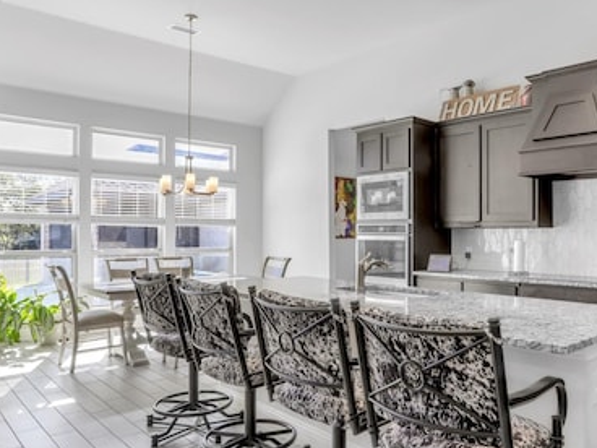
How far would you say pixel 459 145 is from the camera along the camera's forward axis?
16.8 ft

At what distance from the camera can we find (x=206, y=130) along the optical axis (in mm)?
8115

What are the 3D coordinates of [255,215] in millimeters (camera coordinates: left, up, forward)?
(656, 142, 8546)

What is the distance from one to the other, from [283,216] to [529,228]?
420 centimetres

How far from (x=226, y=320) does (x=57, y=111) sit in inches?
215

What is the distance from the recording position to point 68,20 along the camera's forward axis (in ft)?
19.7

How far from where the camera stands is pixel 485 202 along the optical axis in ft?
15.9

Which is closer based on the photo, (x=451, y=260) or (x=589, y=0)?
(x=589, y=0)

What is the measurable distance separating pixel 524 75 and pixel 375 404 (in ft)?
13.5

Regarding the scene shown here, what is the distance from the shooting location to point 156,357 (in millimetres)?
5584

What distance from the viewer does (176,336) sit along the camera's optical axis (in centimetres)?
333

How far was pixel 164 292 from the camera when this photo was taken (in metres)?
3.24

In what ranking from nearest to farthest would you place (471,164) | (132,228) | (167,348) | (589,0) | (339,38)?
(167,348) → (589,0) → (471,164) → (339,38) → (132,228)

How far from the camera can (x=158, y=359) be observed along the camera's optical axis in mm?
5516

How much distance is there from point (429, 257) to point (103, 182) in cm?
456

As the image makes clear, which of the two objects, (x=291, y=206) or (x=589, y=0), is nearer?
(x=589, y=0)

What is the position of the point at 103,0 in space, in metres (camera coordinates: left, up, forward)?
(1.86, 2.16, 5.34)

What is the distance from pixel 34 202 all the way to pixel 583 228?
6281mm

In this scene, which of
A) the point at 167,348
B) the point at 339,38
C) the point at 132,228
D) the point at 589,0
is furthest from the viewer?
the point at 132,228

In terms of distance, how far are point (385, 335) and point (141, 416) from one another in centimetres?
276

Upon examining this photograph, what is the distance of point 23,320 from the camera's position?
622 centimetres

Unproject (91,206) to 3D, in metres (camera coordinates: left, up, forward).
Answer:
(2.66, 0.22, 7.23)

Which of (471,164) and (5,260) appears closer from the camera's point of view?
(471,164)
